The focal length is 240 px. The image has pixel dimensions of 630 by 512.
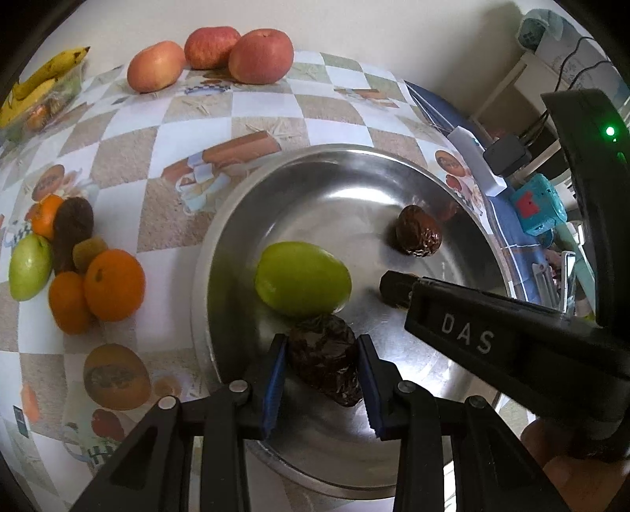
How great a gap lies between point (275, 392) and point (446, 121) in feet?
1.428

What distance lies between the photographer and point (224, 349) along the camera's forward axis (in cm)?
9.9

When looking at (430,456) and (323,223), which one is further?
(323,223)

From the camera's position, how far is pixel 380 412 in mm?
66

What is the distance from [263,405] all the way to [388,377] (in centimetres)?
4.6

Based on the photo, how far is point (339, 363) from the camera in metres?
0.103

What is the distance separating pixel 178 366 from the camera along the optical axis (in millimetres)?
109

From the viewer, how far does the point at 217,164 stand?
153 mm

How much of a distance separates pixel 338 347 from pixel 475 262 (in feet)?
0.521

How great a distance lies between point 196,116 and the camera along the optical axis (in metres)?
0.160

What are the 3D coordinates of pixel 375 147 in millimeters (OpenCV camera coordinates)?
(55, -126, 206)

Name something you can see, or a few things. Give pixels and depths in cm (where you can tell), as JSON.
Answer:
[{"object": "checked tablecloth", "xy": [118, 158]}, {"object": "wide metal bowl", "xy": [347, 189], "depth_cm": 17.3}, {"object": "dark wrinkled date", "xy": [327, 355], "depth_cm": 10.1}, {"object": "green fruit", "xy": [302, 284], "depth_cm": 11.1}]

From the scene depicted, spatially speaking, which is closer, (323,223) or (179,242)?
(179,242)

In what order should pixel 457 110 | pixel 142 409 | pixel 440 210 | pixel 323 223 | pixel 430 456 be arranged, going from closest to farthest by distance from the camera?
pixel 430 456
pixel 142 409
pixel 323 223
pixel 440 210
pixel 457 110

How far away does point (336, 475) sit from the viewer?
89 mm

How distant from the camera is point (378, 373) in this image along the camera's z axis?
84 millimetres

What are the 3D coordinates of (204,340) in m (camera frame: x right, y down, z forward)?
(-0.048, 0.027, 0.091)

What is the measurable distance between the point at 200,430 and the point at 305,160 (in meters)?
0.153
